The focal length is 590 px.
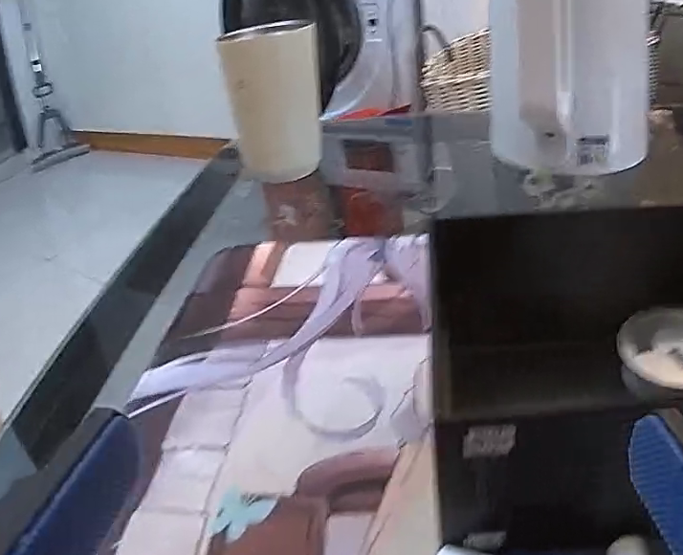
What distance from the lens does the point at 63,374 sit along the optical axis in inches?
11.97

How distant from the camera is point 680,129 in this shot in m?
0.510

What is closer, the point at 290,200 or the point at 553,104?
the point at 553,104

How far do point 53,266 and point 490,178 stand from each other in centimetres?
135.4

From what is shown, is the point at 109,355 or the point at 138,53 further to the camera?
the point at 138,53

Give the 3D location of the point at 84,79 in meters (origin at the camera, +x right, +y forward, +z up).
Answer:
(-1.037, 2.091, 0.766)

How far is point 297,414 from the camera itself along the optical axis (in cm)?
25.8

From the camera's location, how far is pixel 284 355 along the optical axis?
295 mm

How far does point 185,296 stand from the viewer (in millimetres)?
359

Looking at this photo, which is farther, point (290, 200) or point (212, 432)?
point (290, 200)

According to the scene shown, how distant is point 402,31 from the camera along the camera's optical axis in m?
1.236

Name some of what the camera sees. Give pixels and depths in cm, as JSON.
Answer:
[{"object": "picture mat", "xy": [237, 468], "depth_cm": 23.4}]

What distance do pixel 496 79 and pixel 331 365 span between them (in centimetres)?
30.4

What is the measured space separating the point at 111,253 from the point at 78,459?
1506 millimetres

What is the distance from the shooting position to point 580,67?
402mm

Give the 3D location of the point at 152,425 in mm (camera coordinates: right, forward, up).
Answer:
(-89, 261, -70)

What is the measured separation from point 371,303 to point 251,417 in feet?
0.327

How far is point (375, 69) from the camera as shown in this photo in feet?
4.305
